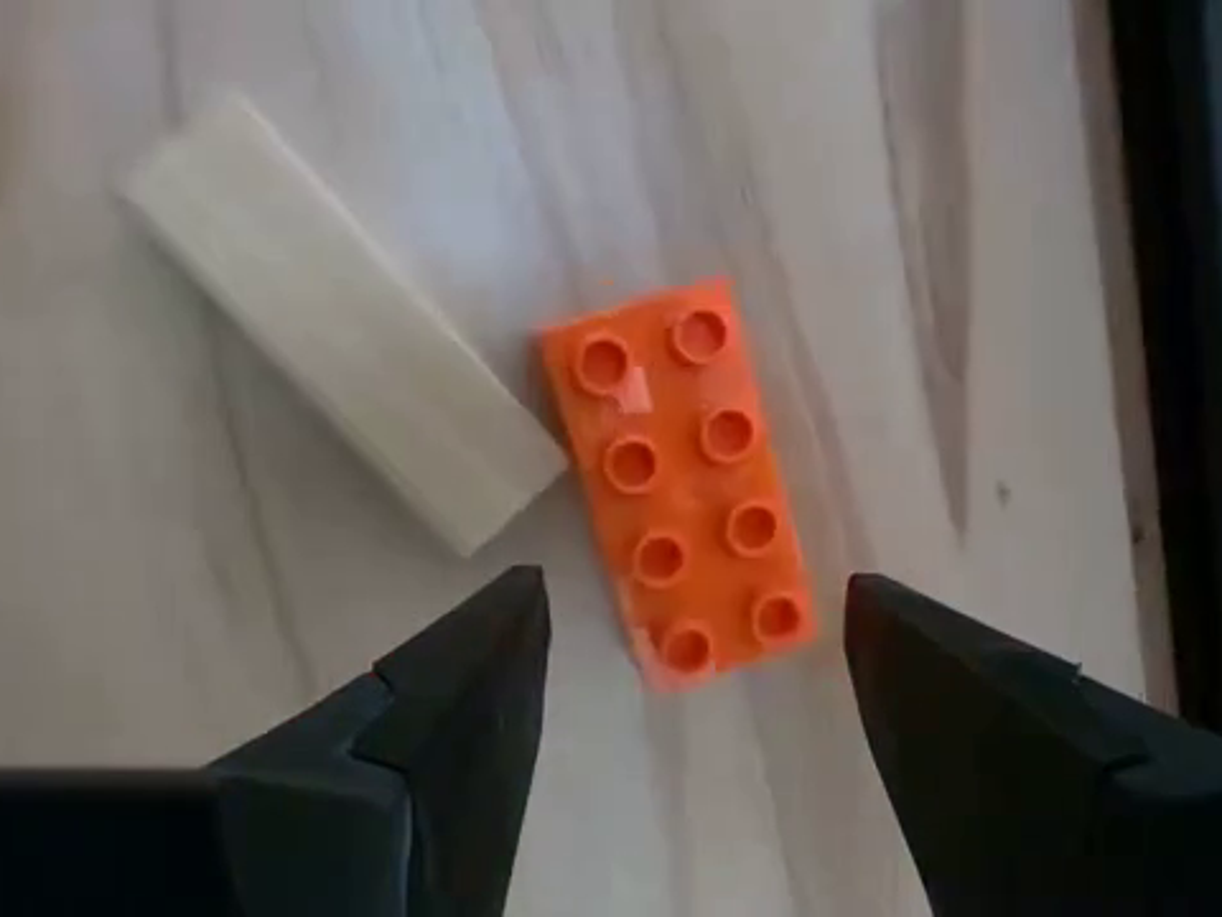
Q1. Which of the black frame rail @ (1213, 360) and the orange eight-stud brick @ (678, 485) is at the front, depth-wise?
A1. The orange eight-stud brick is closer.

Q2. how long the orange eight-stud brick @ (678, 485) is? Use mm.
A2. Around 63 mm long.

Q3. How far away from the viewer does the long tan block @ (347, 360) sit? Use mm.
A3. Close to 134 mm.

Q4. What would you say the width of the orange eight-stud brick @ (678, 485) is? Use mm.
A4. Just about 32 mm.

